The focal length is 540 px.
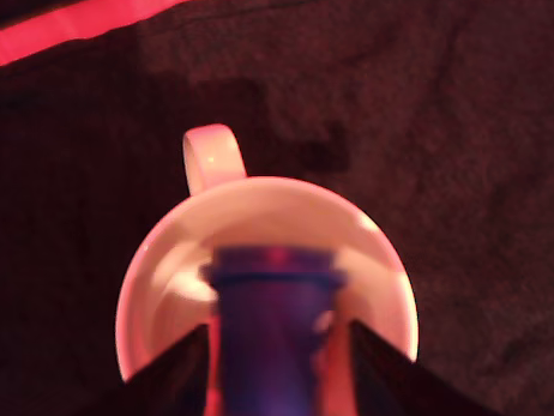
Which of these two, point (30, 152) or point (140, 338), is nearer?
point (140, 338)

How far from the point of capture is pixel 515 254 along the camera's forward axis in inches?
9.52

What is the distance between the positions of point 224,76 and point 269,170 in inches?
1.84

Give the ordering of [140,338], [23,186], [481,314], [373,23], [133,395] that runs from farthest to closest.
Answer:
[373,23]
[481,314]
[23,186]
[140,338]
[133,395]

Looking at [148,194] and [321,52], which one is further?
[321,52]

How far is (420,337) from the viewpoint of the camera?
0.23m

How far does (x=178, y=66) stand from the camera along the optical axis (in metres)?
0.23

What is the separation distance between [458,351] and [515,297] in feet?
0.12

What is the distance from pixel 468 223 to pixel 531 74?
8.4cm

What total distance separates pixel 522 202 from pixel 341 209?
0.430 ft

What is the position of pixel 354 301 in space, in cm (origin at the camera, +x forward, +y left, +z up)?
(16.3, -2.3, -2.8)

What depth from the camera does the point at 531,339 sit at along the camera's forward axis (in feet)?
0.77

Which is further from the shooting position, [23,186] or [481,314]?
[481,314]

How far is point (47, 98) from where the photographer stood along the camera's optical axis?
22.1cm

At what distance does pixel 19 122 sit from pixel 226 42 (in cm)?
9.4

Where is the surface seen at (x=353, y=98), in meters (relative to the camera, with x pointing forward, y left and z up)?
(0.248, -0.034, 0.049)

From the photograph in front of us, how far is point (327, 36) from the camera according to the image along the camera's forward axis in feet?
0.83

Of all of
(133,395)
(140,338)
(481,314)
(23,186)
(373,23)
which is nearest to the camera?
(133,395)

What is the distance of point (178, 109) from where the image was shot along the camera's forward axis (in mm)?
231

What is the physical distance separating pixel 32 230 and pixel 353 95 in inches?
5.84

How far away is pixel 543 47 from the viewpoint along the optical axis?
0.27m

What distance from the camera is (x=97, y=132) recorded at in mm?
222

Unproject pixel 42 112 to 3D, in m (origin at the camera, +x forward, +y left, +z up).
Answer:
(0.220, 0.096, 0.039)
